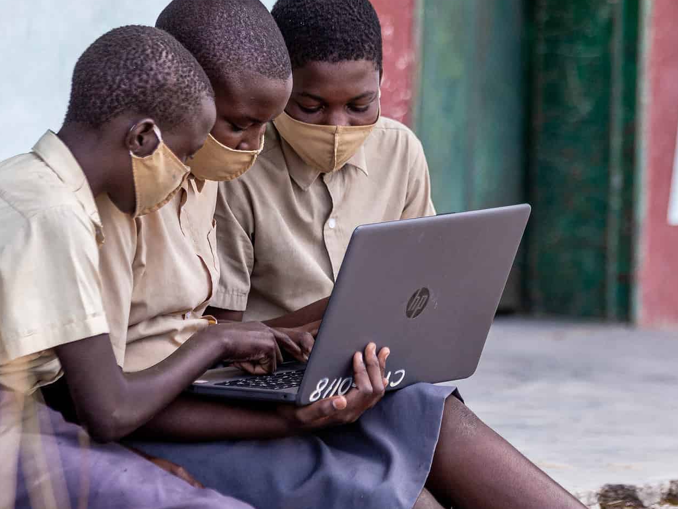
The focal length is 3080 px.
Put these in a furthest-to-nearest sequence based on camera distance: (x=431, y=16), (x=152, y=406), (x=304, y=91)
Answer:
(x=431, y=16)
(x=304, y=91)
(x=152, y=406)

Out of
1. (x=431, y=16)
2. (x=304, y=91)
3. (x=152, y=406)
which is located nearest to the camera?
(x=152, y=406)

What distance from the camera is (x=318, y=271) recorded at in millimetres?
5774

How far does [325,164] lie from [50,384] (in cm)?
97

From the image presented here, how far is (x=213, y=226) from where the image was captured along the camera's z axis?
5491 millimetres

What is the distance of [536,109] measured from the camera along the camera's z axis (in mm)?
11318

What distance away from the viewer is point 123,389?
4544mm

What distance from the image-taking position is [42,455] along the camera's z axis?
175 inches

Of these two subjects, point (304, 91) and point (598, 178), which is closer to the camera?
point (304, 91)

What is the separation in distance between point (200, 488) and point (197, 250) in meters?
0.84

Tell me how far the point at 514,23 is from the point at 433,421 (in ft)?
20.7

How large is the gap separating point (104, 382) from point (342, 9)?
55.2 inches

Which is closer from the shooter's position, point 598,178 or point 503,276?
point 503,276

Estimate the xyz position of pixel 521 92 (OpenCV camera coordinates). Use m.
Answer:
(0.67, -0.60, 11.37)

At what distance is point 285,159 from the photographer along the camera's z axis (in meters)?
5.81

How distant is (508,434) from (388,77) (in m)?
2.75

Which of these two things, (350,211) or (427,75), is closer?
(350,211)

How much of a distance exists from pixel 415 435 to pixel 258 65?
662mm

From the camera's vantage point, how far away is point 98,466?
445 cm

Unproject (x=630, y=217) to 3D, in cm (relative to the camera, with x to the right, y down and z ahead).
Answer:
(103, -13, 1087)

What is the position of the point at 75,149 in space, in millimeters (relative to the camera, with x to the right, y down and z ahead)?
(-401, -160, 4691)

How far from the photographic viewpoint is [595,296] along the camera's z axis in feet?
36.5

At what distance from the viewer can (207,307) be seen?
18.4ft
